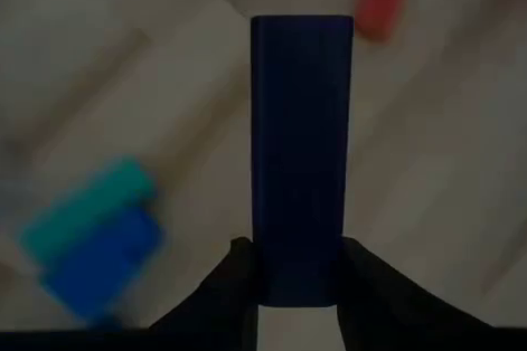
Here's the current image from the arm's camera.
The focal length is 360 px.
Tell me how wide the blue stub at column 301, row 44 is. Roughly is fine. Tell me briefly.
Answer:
I'd say 2cm.
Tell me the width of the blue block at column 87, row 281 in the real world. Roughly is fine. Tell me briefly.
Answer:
Roughly 3cm.
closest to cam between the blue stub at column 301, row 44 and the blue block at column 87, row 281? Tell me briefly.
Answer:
the blue stub
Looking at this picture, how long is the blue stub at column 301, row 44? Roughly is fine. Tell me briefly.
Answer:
7cm.
